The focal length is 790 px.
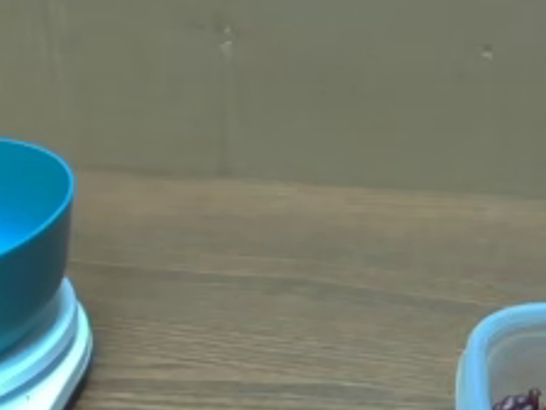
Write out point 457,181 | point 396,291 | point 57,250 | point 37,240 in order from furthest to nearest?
point 457,181 > point 396,291 > point 57,250 > point 37,240

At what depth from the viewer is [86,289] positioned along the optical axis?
49.4cm

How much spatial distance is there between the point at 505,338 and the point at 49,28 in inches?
17.76

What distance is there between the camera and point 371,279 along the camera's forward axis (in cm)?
50.4

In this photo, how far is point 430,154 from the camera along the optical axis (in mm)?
610

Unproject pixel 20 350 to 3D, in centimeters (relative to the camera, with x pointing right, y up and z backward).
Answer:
(-11.8, -6.8, -36.5)

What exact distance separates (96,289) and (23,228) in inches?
3.15

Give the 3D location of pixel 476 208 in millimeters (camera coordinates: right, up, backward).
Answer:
(150, -3, -596)

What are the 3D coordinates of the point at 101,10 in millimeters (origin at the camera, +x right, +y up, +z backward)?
(-135, 151, -612)

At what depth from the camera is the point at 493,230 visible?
563 millimetres

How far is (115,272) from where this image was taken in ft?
1.686

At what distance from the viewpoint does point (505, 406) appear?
1.097 ft

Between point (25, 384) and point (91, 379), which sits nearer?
point (25, 384)

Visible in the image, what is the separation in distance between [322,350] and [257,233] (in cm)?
14.8

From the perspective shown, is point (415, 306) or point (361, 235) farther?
point (361, 235)

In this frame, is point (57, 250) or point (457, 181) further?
point (457, 181)

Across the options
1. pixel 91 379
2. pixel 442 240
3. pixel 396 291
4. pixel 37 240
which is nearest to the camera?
pixel 37 240

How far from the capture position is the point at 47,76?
25.41 inches

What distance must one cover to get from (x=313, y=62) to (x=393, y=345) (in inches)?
9.61

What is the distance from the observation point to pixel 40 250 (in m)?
0.342

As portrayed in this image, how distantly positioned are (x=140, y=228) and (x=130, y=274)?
66 millimetres

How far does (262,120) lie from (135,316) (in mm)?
219

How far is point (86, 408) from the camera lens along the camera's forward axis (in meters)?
0.391
